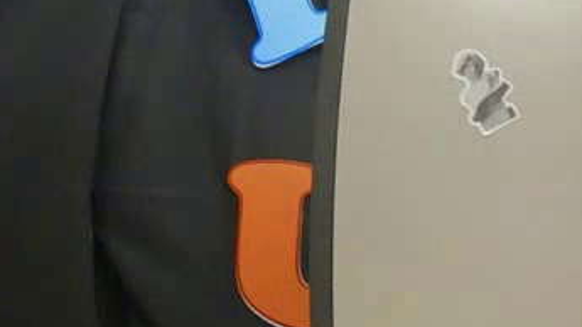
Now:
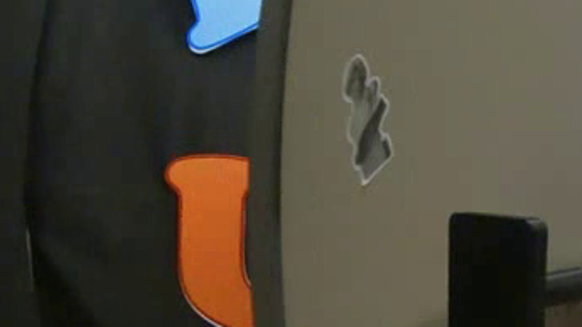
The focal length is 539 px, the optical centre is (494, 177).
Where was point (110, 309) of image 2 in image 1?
[166, 303]
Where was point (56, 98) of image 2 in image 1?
[124, 105]
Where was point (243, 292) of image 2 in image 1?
[300, 290]
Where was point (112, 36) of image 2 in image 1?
[179, 50]
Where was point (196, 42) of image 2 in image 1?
[259, 57]
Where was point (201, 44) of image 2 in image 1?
[264, 59]
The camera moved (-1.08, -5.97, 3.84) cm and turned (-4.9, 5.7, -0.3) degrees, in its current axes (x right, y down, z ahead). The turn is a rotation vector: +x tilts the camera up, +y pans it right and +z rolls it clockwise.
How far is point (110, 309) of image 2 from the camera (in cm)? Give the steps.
Match in image 1: (166, 303)
Lens distortion: too large to triangulate
Depth ≈ 61.9 cm
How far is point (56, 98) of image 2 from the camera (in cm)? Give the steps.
Match in image 1: (124, 105)
Lens distortion: too large to triangulate
Depth ≈ 59.5 cm
